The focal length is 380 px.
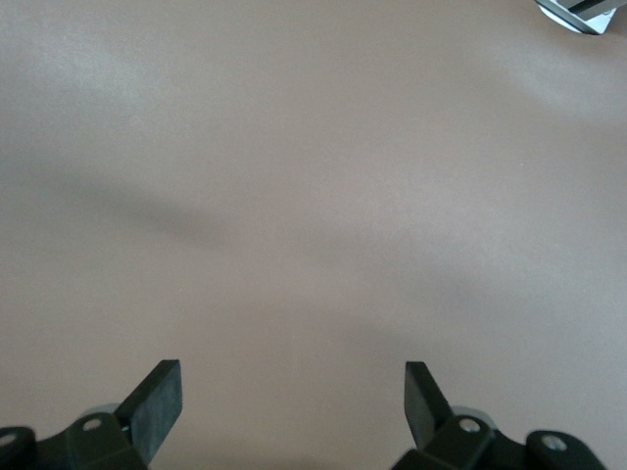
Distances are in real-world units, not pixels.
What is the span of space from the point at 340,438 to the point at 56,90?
43.0 centimetres

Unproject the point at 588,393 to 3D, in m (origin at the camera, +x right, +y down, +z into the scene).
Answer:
(0.321, 0.182, 0.445)

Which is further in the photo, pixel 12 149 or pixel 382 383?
pixel 382 383

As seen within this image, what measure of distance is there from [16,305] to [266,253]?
0.23 meters

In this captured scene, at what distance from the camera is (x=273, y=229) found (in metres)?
0.36

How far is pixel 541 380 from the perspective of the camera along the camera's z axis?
0.43 metres

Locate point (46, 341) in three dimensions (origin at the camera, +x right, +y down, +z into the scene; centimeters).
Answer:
(-25.1, 9.5, 35.0)

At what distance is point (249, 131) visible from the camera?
340 millimetres

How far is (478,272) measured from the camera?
39.6 cm

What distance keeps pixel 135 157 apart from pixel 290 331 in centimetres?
21.7

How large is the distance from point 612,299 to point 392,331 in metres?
0.26

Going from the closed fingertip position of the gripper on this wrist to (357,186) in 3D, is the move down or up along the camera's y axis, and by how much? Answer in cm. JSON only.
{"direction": "up", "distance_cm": 11.2}

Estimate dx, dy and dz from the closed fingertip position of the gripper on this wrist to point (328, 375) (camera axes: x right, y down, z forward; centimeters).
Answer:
(2.3, 8.0, 23.1)

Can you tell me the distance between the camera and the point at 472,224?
15.17 inches

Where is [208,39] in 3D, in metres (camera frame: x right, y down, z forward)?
(-0.093, -0.171, 0.322)

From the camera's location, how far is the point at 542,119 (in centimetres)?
37.4

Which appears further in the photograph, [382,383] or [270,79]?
[382,383]

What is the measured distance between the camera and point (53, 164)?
0.32 m

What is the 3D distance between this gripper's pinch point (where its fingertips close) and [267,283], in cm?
20.8

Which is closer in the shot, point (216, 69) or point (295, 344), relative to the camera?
point (216, 69)

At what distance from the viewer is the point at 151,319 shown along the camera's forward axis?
0.36 m

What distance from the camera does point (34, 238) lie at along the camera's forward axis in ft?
1.09

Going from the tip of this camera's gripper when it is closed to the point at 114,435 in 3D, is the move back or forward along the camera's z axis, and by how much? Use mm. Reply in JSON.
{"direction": "back", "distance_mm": 62}

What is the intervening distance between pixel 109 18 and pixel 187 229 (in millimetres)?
185

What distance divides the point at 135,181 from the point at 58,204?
0.227 ft
